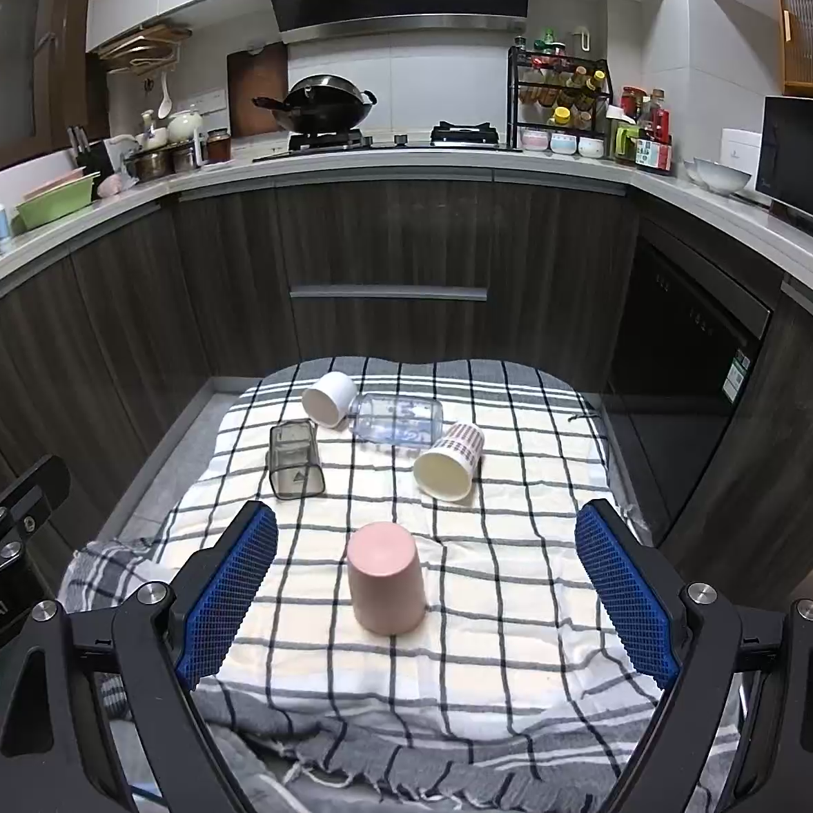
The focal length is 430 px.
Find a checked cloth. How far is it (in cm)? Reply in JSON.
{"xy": [489, 606], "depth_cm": 39.2}
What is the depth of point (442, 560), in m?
0.441
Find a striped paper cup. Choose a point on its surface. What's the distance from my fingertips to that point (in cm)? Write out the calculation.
Where the fingertips would meet: at (428, 507), depth ≈ 12.9 cm
Striped paper cup: at (449, 460), depth ≈ 48.5 cm
Ahead = object depth − fingertip depth = 48.5 − 12.9 = 35.6 cm
Right of the fingertips ≈ 2.7 cm
Down from the fingertips ≈ 4.5 cm
Straight-line distance = √(ahead² + right² + down²) = √(35.6² + 2.7² + 4.5²) = 36.0 cm
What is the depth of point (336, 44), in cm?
120.3
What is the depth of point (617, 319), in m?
1.182
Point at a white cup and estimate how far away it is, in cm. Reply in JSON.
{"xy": [328, 397], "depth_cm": 59.3}
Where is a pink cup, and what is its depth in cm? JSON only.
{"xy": [387, 586], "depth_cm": 32.2}
